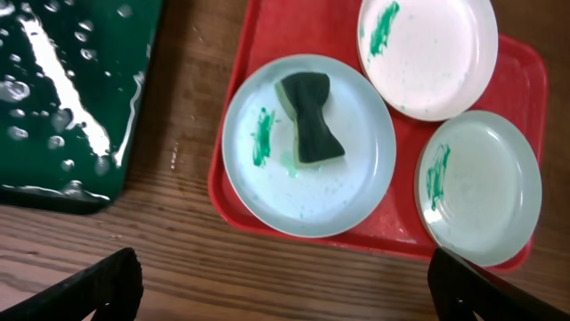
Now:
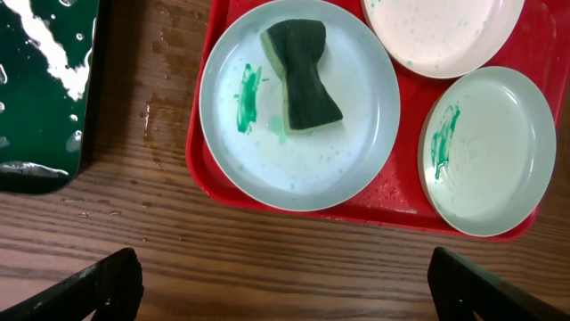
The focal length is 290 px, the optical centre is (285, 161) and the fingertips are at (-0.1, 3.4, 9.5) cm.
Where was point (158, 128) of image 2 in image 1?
[184, 162]
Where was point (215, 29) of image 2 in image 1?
[237, 79]
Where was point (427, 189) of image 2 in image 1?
[424, 220]
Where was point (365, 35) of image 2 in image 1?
[363, 84]
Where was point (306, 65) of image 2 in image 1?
[313, 109]
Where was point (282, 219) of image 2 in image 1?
[292, 246]
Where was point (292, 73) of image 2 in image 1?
[302, 115]
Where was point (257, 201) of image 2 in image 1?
[270, 227]
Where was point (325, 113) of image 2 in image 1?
[329, 149]
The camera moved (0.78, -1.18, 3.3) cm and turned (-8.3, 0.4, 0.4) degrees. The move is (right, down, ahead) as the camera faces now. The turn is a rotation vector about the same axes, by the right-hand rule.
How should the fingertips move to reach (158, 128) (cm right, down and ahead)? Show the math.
In image 1: (184, 162)
Lens distortion: small
With the camera's turn undone = (184, 162) rotated by (8.3, -0.4, -0.4) degrees = (181, 120)
Shift in x = 181 − 158 = 23 px
Pixels from centre = 181 − 285 = -104 px
Depth = (focal length × move right − pixels from centre × move ahead) / shift = (290 × 0.78 − (-104) × 3.3) / 23 = (226.2 − (-343.2)) / 23 = 569.4 / 23 = 24.8 cm
Right of the camera = (x − centre x) × depth / focal length = (158 − 285) × 24.8 / 290 = -10.9 cm
Down from the camera = (y − centre y) × depth / focal length = (128 − 161) × 24.8 / 290 = -2.8 cm
Offset = (right, down, depth) − fingertips = (-10.9, -2.8, 24.8) − (-0.1, 3.4, 9.5) = (-10.8, -6.2, 15.3) cm
Between the fingers? no
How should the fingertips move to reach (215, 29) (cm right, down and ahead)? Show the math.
In image 1: (237, 79)
Lens distortion: small
With the camera's turn undone = (237, 79) rotated by (8.3, -0.4, -0.4) degrees = (232, 32)
Shift in x = 232 − 215 = 17 px
Pixels from centre = 232 − 285 = -53 px
Depth = (focal length × move right − pixels from centre × move ahead) / shift = (290 × 0.78 − (-53) × 3.3) / 17 = (226.2 − (-174.9)) / 17 = 401.1 / 17 = 23.6 cm
Right of the camera = (x − centre x) × depth / focal length = (215 − 285) × 23.6 / 290 = -5.7 cm
Down from the camera = (y − centre y) × depth / focal length = (29 − 161) × 23.6 / 290 = -10.7 cm
Offset = (right, down, depth) − fingertips = (-5.7, -10.7, 23.6) − (-0.1, 3.4, 9.5) = (-5.6, -14.1, 14.1) cm
Between the fingers? no
